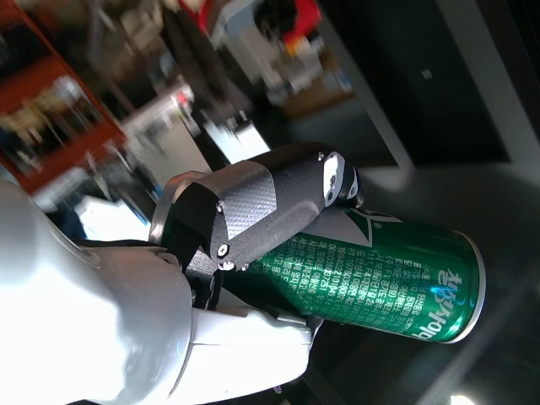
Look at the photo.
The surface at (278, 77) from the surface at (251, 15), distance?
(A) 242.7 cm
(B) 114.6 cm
A
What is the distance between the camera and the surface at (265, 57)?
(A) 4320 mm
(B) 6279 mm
A
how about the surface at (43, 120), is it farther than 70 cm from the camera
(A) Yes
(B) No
A
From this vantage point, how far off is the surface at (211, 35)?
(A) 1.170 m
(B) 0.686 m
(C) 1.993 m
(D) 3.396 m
C
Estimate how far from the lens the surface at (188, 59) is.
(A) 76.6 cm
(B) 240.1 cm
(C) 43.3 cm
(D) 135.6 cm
B
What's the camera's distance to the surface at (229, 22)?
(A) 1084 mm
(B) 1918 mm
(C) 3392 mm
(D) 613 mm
B
